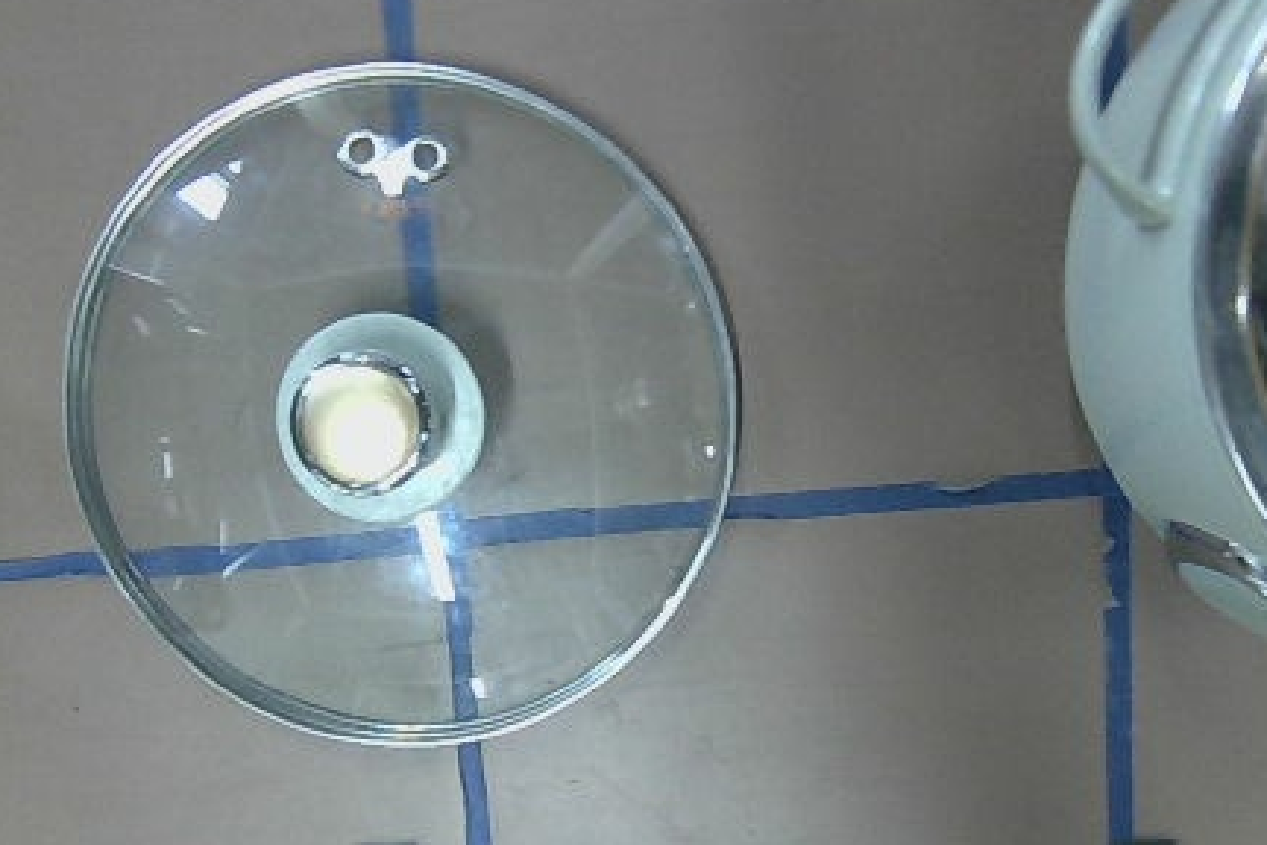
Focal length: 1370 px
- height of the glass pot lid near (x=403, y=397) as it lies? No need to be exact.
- 7cm.
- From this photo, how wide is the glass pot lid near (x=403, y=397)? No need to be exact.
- 24cm.
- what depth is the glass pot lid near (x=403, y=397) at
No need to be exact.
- 42cm.
